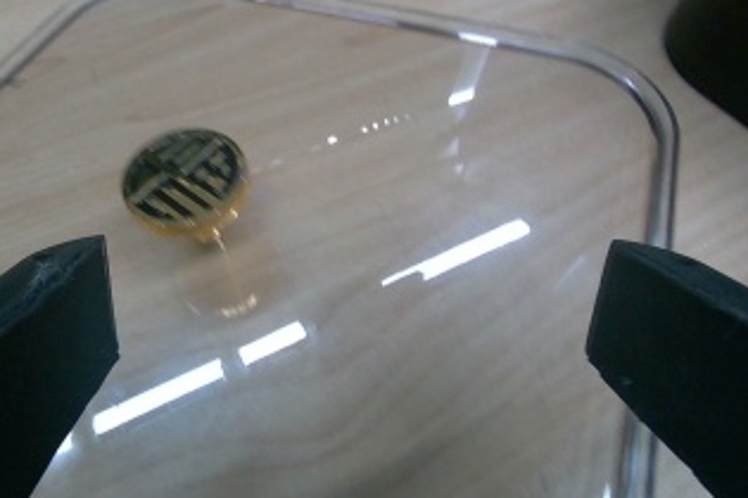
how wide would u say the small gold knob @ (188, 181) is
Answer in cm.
About 3.2 cm, judging by the image.
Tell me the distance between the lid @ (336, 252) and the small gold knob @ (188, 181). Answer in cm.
Around 5.0 cm, point to point.
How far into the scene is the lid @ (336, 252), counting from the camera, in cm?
Looks like 15.6 cm.
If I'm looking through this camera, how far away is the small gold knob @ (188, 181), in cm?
It's 13.1 cm away.
